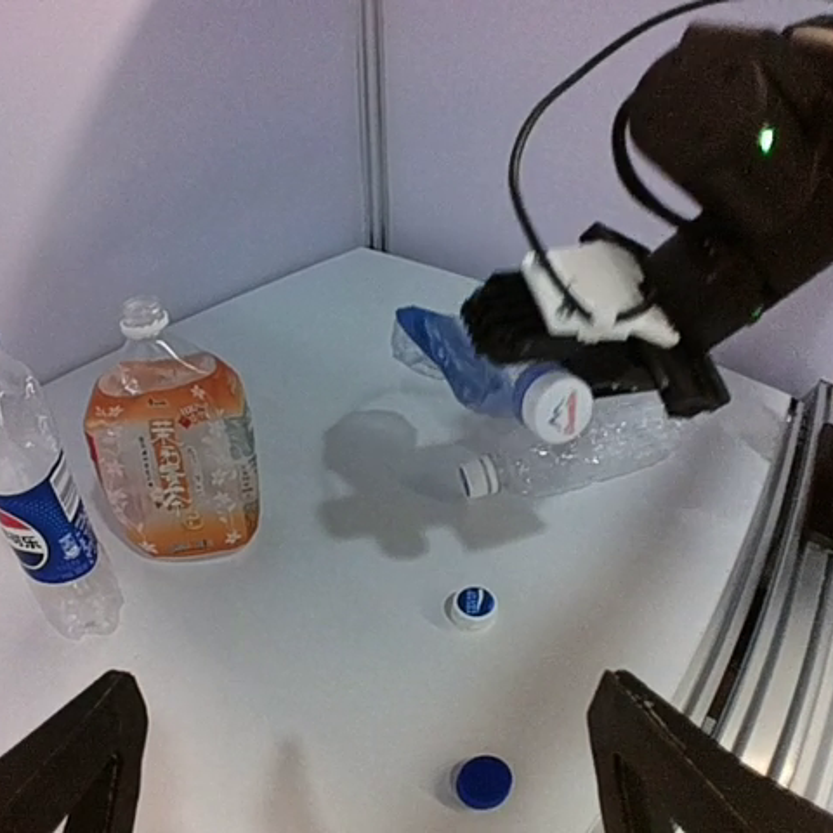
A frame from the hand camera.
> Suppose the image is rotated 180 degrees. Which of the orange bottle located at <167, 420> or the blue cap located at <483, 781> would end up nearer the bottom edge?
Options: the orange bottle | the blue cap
the orange bottle
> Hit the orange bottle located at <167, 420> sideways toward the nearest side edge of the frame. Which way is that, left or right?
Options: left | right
left
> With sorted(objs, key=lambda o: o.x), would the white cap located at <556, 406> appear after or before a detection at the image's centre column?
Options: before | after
after
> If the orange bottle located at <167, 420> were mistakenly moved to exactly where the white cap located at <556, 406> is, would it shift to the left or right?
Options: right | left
right
